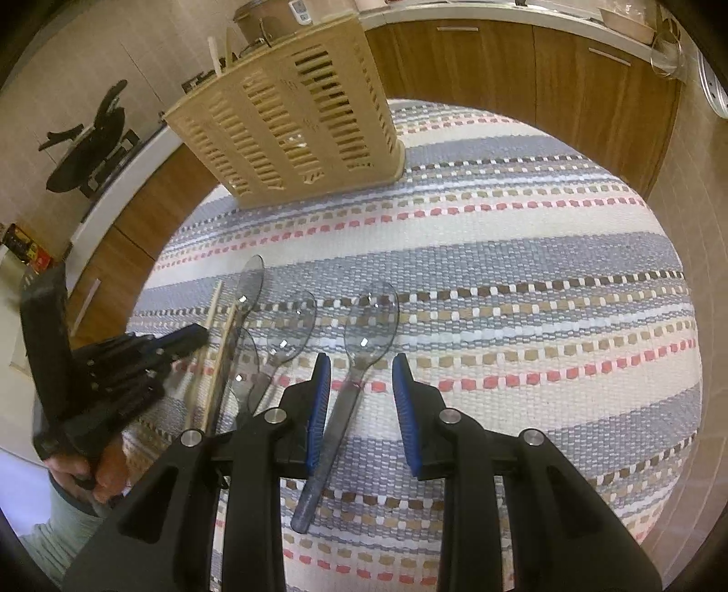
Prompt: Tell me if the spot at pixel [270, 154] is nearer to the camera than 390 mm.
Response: yes

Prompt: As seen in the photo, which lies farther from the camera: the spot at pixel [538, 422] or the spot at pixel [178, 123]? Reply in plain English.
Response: the spot at pixel [178, 123]

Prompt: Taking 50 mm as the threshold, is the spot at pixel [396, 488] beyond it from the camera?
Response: yes

